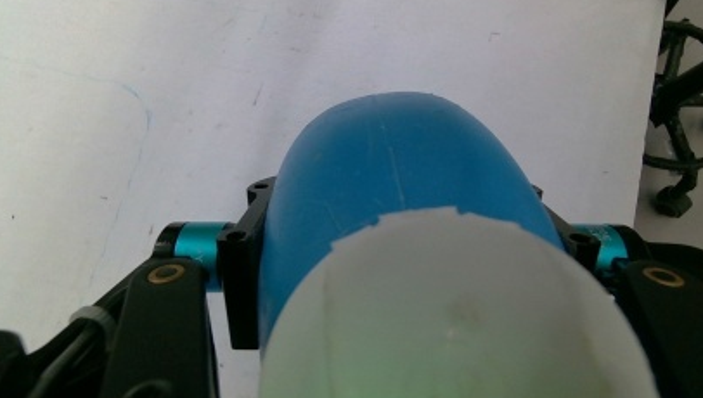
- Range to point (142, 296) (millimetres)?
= 76
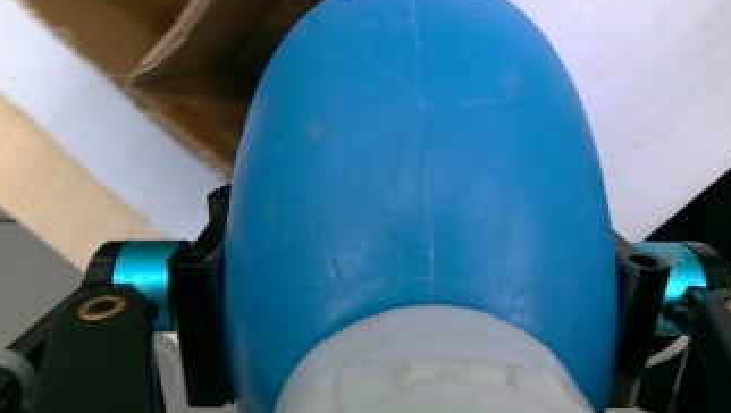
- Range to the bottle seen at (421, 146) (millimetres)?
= 74
